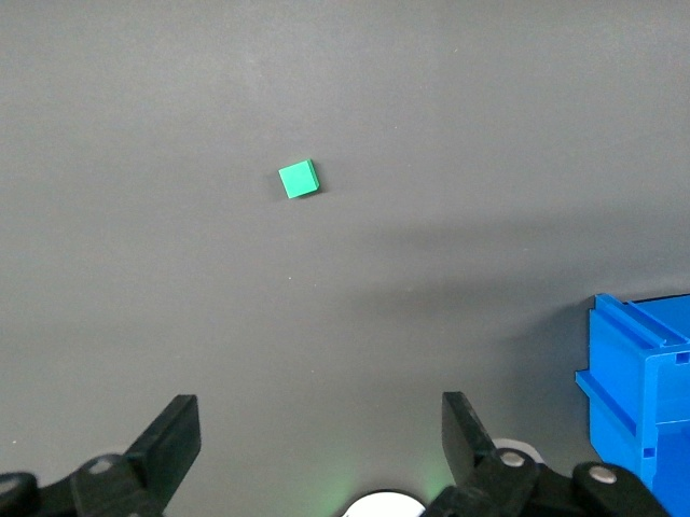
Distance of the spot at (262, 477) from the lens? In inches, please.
26.0
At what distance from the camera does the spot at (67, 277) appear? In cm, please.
56.5
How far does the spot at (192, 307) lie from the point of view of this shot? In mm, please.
573
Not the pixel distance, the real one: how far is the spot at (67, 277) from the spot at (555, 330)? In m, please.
0.671
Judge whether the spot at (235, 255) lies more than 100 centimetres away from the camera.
No.
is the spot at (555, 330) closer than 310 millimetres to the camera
No.
